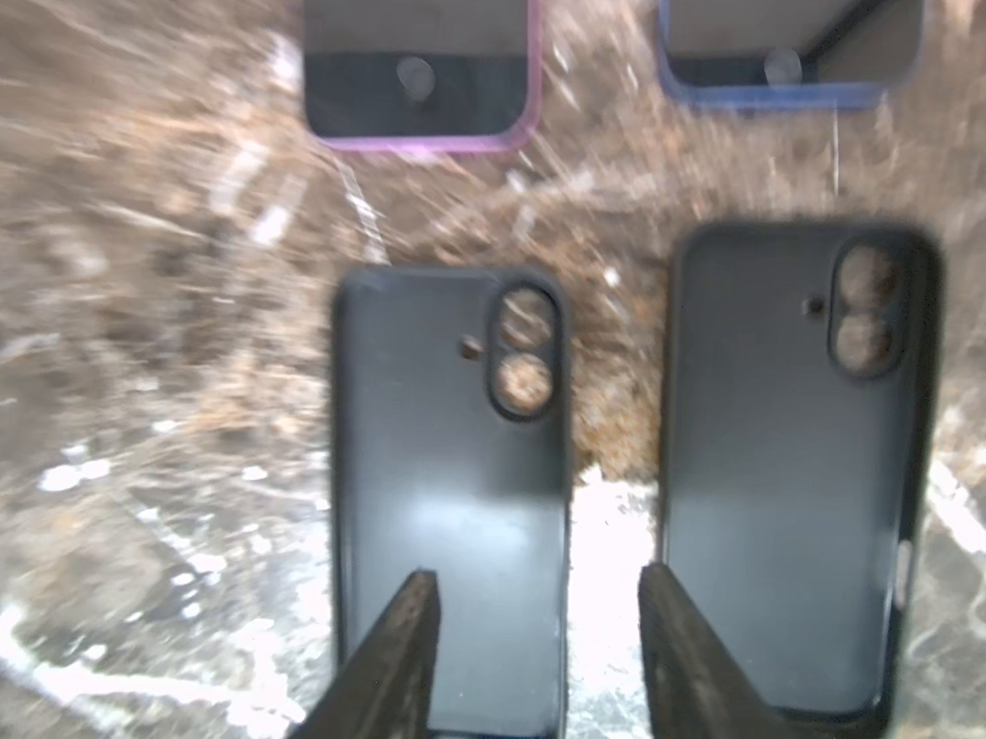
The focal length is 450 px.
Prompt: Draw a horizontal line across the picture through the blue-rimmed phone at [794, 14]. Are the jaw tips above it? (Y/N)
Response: N

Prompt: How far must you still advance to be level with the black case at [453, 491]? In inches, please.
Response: 1.7 inches

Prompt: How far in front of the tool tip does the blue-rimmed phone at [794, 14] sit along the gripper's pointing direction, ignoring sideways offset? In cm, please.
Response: 8.6 centimetres

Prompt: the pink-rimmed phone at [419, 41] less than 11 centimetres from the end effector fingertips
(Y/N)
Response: N

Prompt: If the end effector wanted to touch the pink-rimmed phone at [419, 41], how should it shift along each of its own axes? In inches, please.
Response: left: 1.3 inches, then up: 3.9 inches, then forward: 3.5 inches

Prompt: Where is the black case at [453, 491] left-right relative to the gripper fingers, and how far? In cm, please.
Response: left: 2.6 centimetres

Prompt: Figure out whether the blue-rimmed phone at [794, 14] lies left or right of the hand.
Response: right

